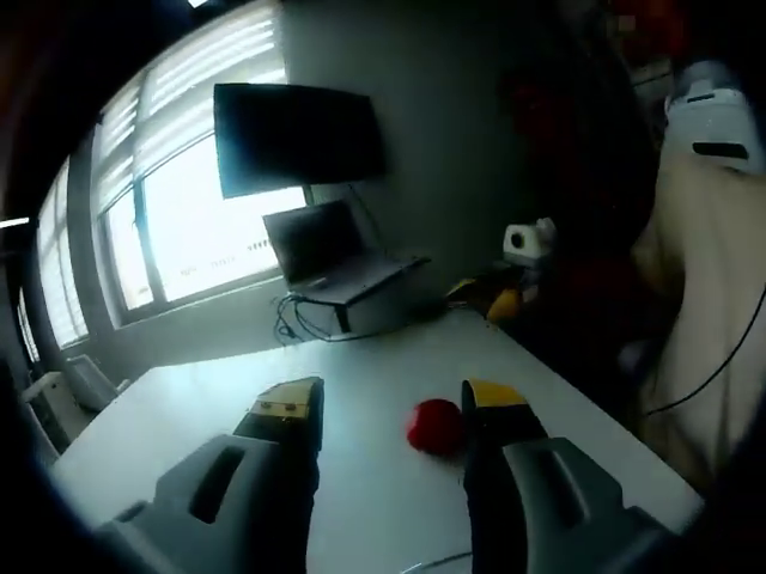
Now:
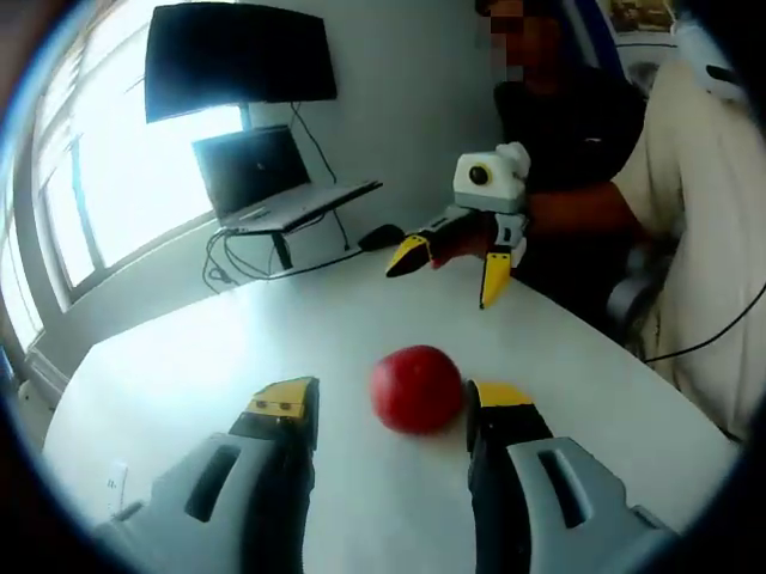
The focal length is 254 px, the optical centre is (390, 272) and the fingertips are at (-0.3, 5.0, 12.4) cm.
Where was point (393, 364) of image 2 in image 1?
[422, 408]
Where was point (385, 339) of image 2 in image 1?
[422, 393]
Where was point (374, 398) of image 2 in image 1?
[404, 430]
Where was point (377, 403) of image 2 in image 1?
[405, 432]
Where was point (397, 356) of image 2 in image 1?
[426, 402]
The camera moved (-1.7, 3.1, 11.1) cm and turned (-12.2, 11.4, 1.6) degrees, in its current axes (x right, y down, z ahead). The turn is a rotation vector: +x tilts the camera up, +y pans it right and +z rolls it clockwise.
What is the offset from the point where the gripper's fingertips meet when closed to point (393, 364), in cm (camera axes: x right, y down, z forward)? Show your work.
In image 1: (422, 408)
Lens distortion: too large to triangulate
Depth ≈ 15.2 cm
Right of the camera ≈ 0.2 cm
Down from the camera ≈ 5.7 cm
Offset = (right, down, depth) - fingertips = (0.2, 5.7, 15.2) - (-0.3, 5.0, 12.4) = (0.5, 0.7, 2.8) cm
If I closed now, would that point be between the fingertips? no
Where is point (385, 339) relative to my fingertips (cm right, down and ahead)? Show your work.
In image 1: (422, 393)
Lens distortion: too large to triangulate
Depth ≈ 27.1 cm
Right of the camera = (x - centre x) * depth / focal length = (385 - 390) * 27.1 / 254 = -0.5 cm
Down from the camera = (y - centre y) * depth / focal length = (339 - 272) * 27.1 / 254 = 7.1 cm
Offset = (right, down, depth) - fingertips = (-0.5, 7.1, 27.1) - (-0.3, 5.0, 12.4) = (-0.2, 2.1, 14.7) cm
If I closed now, would that point be between the fingertips? no
